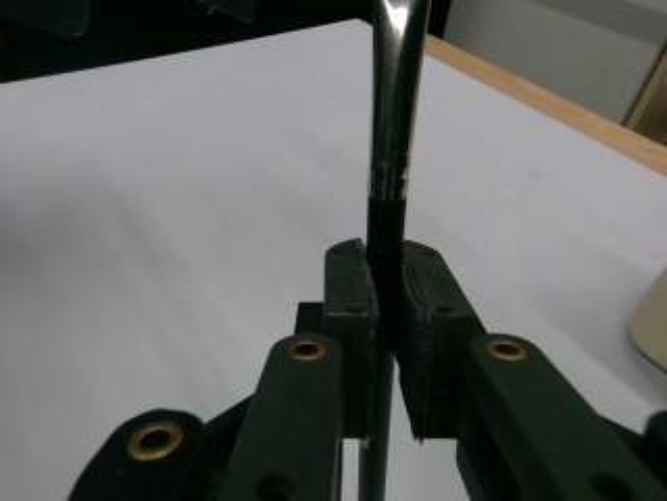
From where the picture was taken, point (397, 481) is about 18.8 centimeters away.
Looking through the camera, point (451, 416) is about 7.9 centimeters away.
The depth of point (80, 406) is 20.6 centimeters.
In this image, the depth of point (255, 366) is roughly 22.4 centimeters.
Taking point (328, 385) as the reference, point (272, 243) is farther away by 22.6 centimeters.
